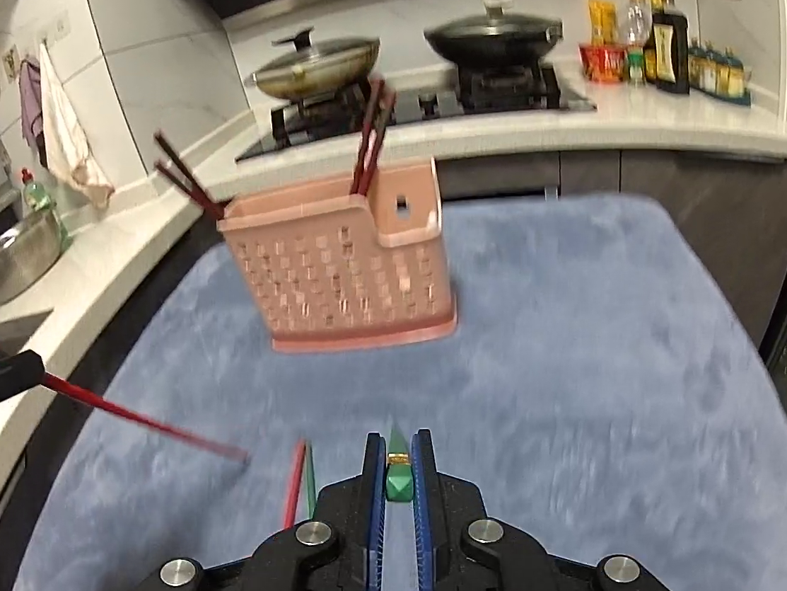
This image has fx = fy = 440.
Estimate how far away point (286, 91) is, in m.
0.84
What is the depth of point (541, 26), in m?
0.70
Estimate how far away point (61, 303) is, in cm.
53.5
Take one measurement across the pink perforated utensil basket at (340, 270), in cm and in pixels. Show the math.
Actual span ≈ 16.0 cm
Opposite edges: (324, 178), (348, 348)
Span in pixels = √((348 − 324)² + (348 − 178)²) = 172 px
